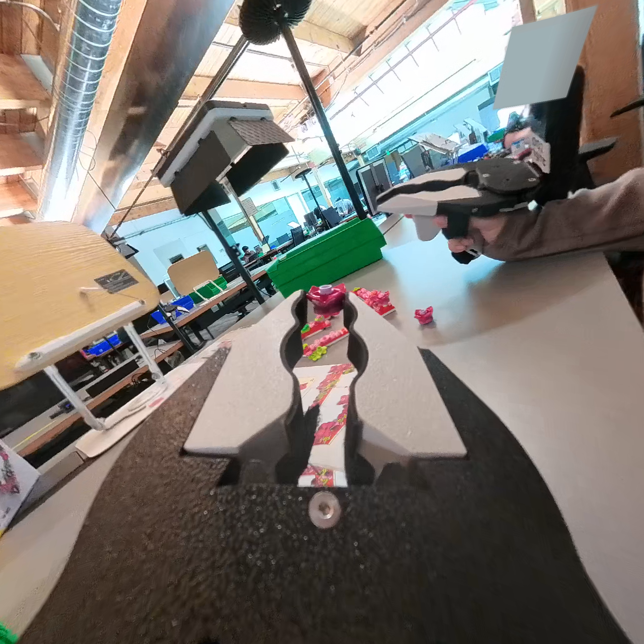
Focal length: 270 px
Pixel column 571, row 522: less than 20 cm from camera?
yes

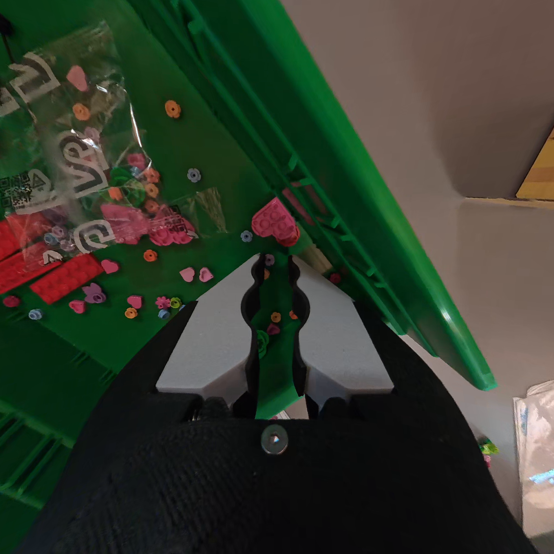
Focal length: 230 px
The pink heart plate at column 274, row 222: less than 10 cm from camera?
no

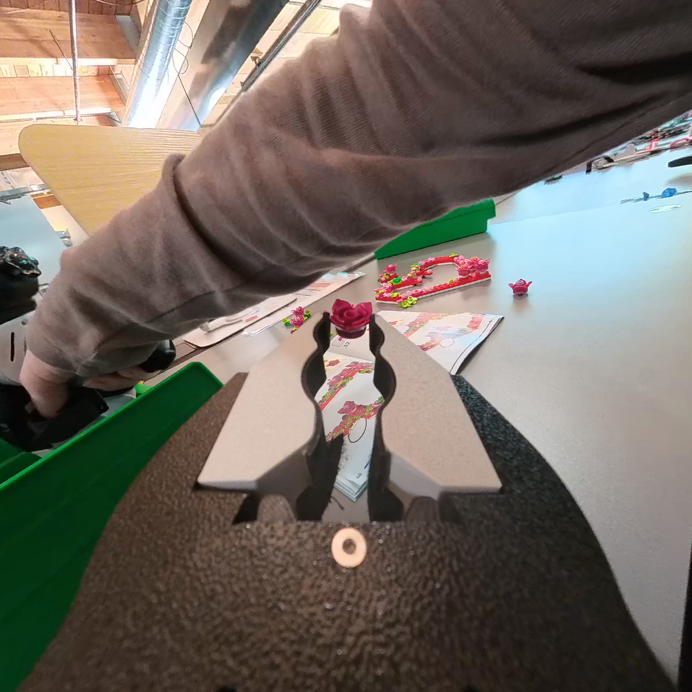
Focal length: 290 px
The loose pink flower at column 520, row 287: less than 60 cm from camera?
yes

